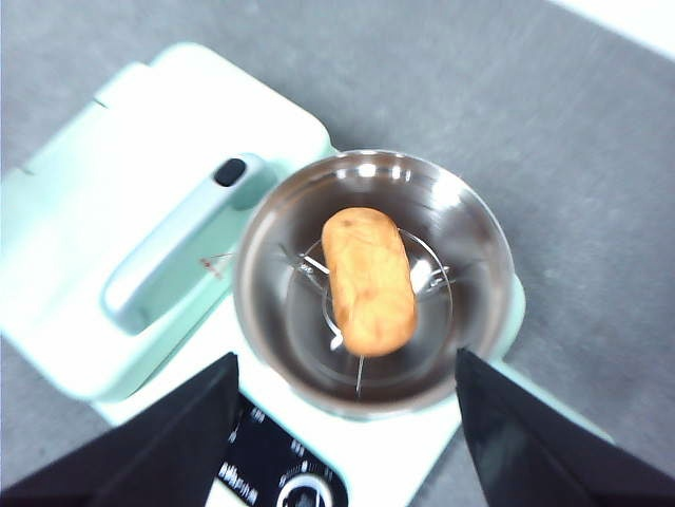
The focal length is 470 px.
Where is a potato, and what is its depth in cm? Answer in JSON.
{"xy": [364, 252], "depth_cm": 26.8}
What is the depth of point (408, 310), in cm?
26.2
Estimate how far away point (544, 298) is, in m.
0.403
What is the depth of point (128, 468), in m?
0.072
